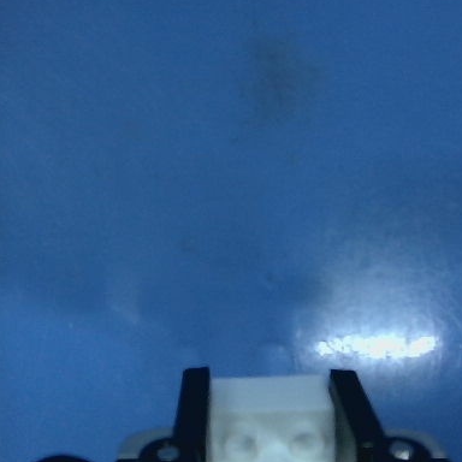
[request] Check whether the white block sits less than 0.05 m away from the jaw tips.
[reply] Yes
